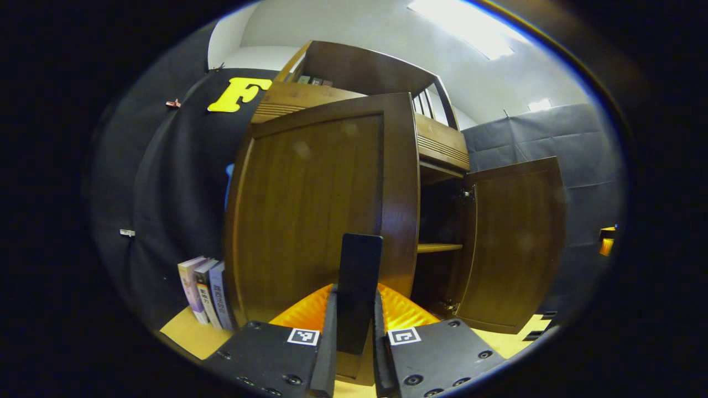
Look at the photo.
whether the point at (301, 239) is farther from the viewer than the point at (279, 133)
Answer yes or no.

no

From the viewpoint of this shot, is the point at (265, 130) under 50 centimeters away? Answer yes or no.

yes

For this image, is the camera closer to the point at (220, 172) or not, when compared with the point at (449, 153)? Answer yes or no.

no

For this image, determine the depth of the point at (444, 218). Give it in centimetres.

49.3

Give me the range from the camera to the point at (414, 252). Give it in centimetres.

14.4

